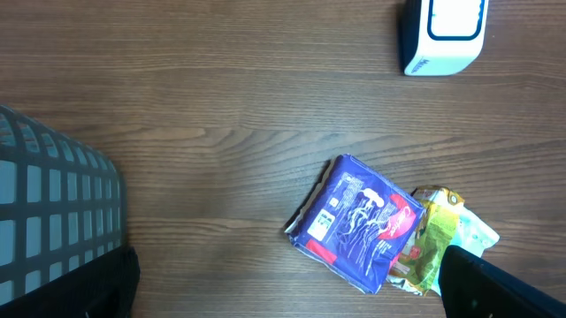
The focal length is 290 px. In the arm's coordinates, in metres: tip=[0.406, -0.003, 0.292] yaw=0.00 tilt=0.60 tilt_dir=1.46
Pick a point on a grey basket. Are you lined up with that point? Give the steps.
Grey basket: pixel (62, 181)
Where the gripper would land if it went straight down: (266, 214)
Error right in the image: about -0.171 m
Error up in the image: about 0.032 m
Image right, in the arm's axes = (cos(yaw), sin(yaw)) = (cos(0.00), sin(0.00)) = (1.000, 0.000)
Image up, in the arm's axes = (-sin(yaw), cos(yaw)) = (0.000, 1.000)
Move = error right * image right + error up * image up = -0.171 * (1.000, 0.000) + 0.032 * (0.000, 1.000) = (-0.171, 0.032) m
Goal = tip + move = (0.406, -0.003) + (-0.171, 0.032) = (0.235, 0.029) m
Length of the move = sqrt((-0.171)^2 + 0.032^2) = 0.174 m
Lined up (within 0.02 m)? 0.174 >= 0.02, so no
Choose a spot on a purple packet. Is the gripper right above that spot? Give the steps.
Purple packet: pixel (355, 223)
Where the gripper would land if it went straight down: (266, 214)
Error right in the image: about 0.104 m
Error up in the image: about -0.007 m
Image right, in the arm's axes = (cos(yaw), sin(yaw)) = (cos(0.00), sin(0.00)) = (1.000, 0.000)
Image up, in the arm's axes = (-sin(yaw), cos(yaw)) = (0.000, 1.000)
Move = error right * image right + error up * image up = 0.104 * (1.000, 0.000) + (-0.007) * (0.000, 1.000) = (0.104, -0.007) m
Goal = tip + move = (0.406, -0.003) + (0.104, -0.007) = (0.510, -0.010) m
Length of the move = sqrt(0.104^2 + (-0.007)^2) = 0.104 m
Lined up (within 0.02 m)? 0.104 >= 0.02, so no
